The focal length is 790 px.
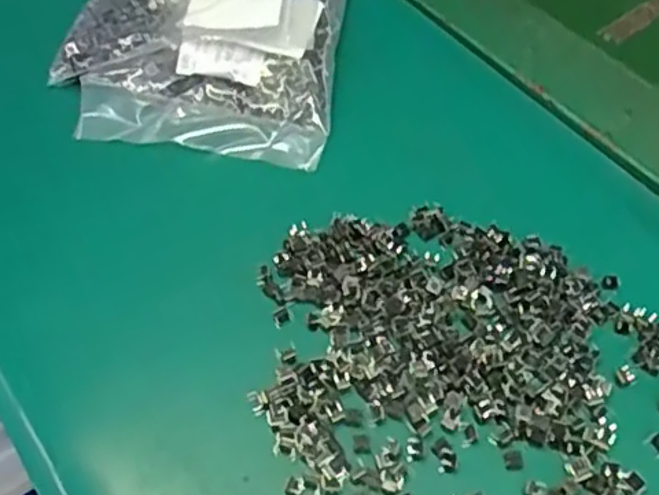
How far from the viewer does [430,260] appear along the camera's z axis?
0.357 metres

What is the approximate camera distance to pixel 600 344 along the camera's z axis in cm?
33.0

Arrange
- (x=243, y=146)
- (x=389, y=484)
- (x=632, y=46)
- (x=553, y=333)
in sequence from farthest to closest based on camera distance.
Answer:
(x=632, y=46) → (x=243, y=146) → (x=553, y=333) → (x=389, y=484)

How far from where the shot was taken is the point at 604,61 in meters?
0.426

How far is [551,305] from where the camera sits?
1.105ft

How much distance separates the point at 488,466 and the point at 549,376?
0.152ft

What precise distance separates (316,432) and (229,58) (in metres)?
0.206

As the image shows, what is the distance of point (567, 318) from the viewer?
13.20 inches

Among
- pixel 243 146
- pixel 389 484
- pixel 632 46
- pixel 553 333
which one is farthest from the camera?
pixel 632 46

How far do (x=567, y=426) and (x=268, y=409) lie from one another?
117 mm

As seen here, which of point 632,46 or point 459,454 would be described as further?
point 632,46

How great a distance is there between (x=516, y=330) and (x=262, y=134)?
0.164 metres

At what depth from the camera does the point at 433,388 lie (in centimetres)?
31.8

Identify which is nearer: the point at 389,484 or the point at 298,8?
the point at 389,484

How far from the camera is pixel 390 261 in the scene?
354 millimetres

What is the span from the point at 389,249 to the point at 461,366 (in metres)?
0.066

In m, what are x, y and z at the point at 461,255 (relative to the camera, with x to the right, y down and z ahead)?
(0.060, 0.003, 0.358)

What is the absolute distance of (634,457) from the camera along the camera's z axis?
11.88 inches

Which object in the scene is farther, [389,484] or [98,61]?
[98,61]

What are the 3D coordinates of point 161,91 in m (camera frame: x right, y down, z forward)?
(-0.089, -0.082, 0.415)

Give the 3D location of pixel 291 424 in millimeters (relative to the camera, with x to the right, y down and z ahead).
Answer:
(-15, 69, 311)

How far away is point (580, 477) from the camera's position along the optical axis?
11.67 inches

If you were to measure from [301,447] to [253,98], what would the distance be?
19.0 cm
